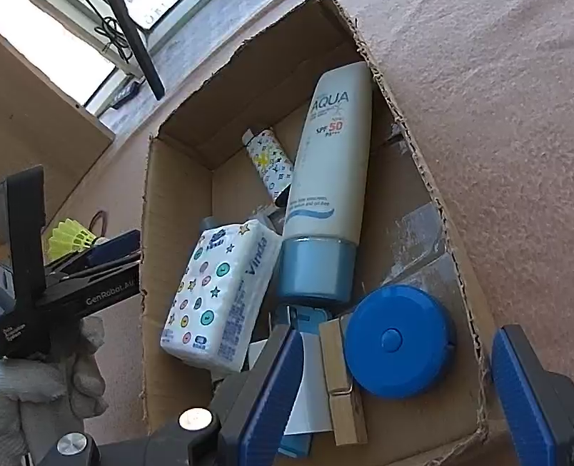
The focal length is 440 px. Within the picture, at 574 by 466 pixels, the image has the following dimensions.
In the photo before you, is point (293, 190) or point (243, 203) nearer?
point (293, 190)

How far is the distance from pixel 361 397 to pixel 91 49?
2.258 feet

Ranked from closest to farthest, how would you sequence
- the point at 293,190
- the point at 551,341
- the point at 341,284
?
the point at 551,341 → the point at 341,284 → the point at 293,190

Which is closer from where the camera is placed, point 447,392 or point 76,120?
point 447,392

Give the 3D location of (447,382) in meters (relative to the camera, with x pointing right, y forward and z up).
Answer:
(0.066, 0.171, -0.065)

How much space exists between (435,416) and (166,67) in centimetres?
55.5

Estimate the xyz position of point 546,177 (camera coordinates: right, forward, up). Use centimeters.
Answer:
(12.0, 17.9, 2.6)

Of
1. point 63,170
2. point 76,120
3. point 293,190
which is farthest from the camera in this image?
point 63,170

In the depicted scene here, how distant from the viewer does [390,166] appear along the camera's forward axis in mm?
239

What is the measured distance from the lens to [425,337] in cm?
17.1

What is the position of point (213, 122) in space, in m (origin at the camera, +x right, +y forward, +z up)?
(-0.057, 0.322, 0.081)

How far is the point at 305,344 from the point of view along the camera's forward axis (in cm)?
19.8

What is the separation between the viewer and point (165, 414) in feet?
0.70

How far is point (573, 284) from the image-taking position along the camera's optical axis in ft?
0.51

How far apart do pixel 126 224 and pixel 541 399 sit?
1.440 feet

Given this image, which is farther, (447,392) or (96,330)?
(96,330)

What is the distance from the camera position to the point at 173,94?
493mm

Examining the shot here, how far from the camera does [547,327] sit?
6.17 inches

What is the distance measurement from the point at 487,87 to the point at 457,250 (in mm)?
135

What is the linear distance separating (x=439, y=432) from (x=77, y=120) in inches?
23.19

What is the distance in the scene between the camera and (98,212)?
1.714 ft

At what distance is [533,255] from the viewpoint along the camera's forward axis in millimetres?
172

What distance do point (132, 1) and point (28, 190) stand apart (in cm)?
48.8
